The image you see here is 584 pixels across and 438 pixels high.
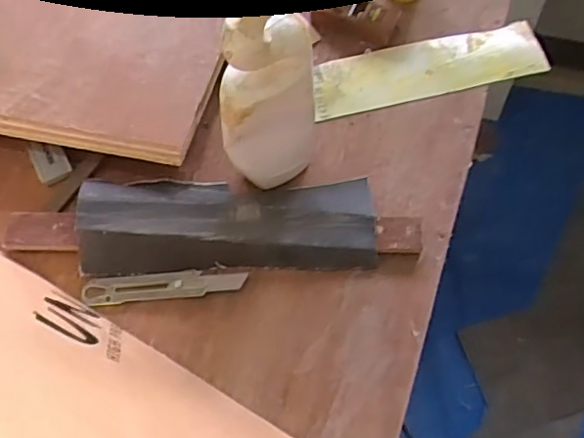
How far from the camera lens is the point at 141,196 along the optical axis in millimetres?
624

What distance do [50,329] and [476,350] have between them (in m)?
1.050

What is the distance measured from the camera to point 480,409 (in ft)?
4.214

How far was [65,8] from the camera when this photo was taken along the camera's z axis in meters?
0.728

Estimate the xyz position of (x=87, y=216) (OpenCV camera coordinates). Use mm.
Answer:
(-212, -3, 609)

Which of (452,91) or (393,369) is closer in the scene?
(393,369)

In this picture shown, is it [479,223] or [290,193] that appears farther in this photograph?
[479,223]

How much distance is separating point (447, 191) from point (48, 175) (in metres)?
0.452

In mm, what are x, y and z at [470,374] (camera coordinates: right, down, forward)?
(400, 350, 1320)

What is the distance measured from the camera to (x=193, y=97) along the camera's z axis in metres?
0.639

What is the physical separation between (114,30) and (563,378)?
1.141 m

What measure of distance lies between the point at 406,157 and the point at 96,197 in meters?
0.346

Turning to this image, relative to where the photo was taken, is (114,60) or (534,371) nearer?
(114,60)

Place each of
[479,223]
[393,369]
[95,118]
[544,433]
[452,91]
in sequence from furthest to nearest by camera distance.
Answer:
[479,223]
[544,433]
[452,91]
[95,118]
[393,369]

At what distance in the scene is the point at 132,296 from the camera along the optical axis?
61.2 centimetres

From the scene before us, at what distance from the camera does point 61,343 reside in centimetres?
46.9

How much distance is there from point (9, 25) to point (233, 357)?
48.7cm

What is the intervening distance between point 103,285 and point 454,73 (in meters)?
0.483

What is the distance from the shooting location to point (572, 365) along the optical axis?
4.258 ft

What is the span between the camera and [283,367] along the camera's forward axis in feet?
1.894

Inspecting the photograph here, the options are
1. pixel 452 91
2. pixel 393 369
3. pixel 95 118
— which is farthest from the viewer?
pixel 452 91

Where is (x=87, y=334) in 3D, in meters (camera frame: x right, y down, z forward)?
(-0.181, 0.103, 0.520)

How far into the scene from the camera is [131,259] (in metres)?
0.616
